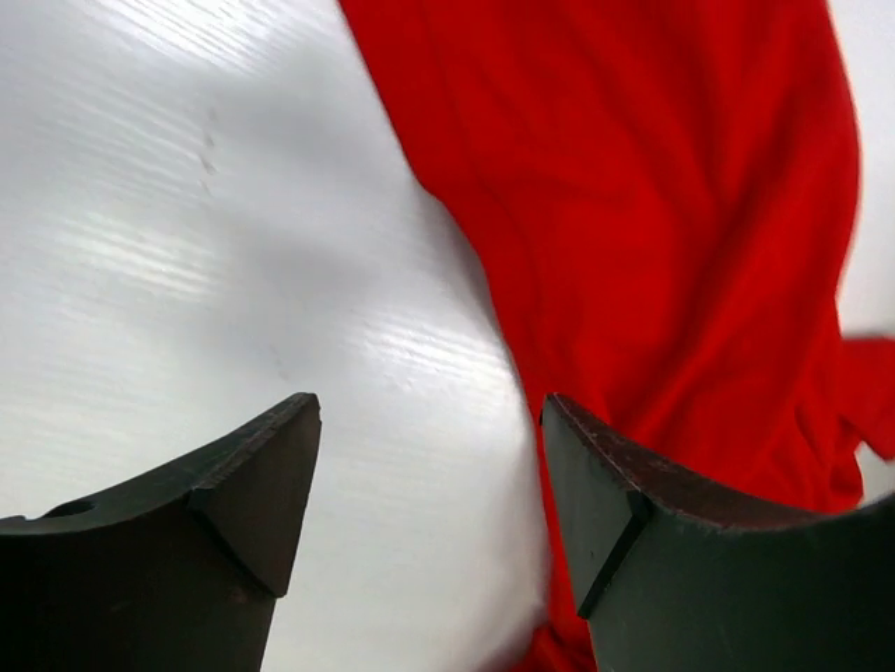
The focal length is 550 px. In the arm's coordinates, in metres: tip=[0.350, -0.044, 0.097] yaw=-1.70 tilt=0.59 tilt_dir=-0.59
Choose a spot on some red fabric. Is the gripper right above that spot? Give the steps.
Red fabric: pixel (641, 164)
Spot straight below the gripper: (378, 312)
Offset right in the picture ≈ 0.105 m
Offset up in the picture ≈ 0.056 m
Picture right, in the arm's axes = (cos(yaw), sin(yaw)) = (cos(-1.70), sin(-1.70)) = (-0.129, -0.992)
Picture up, in the arm's axes = (-sin(yaw), cos(yaw)) = (0.992, -0.129)
Move = offset right × picture right + offset up × picture up = 0.105 × (-0.129, -0.992) + 0.056 × (0.992, -0.129) = (0.042, -0.111) m
New position = tip + move = (0.350, -0.044) + (0.042, -0.111) = (0.392, -0.155) m
Length of the move = √(0.042² + (-0.111)²) = 0.119 m
Lined up (within 0.02 m)? 0.119 ≥ 0.02, so no
